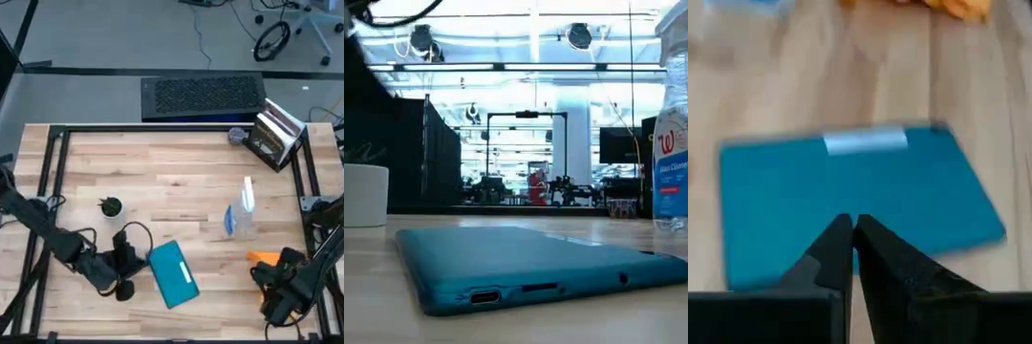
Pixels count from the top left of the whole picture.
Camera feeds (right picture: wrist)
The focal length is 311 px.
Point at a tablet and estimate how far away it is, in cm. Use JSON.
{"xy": [853, 186], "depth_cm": 22.6}
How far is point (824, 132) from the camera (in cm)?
24.9
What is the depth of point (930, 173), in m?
0.24
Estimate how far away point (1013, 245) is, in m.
0.22
